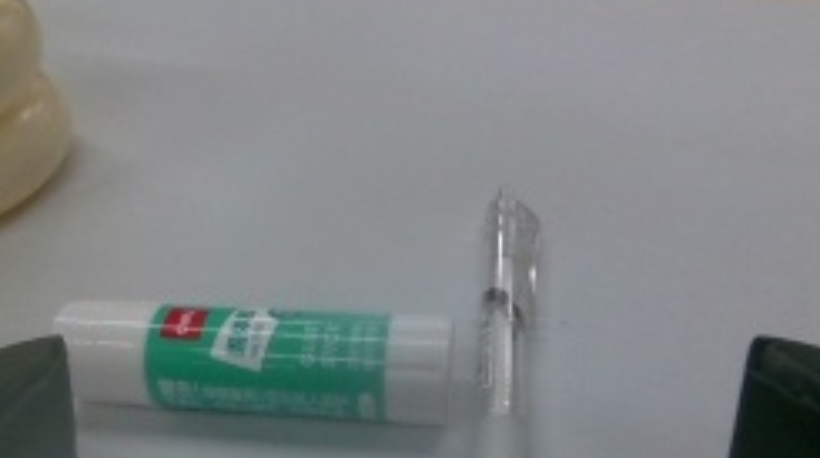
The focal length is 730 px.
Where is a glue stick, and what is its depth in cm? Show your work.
Pixel: (346, 366)
Edges: (249, 412), (254, 308)
Apparent size = sqrt((254 - 249)^2 + (412 - 308)^2) = 104 px
Physical size: about 2.4 cm
Distance = focal length * physical size / apparent size = 730 * 2.4 / 104 = 16.8 cm
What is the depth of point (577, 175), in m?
0.243
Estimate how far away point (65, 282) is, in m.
0.227
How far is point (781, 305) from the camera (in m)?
0.190
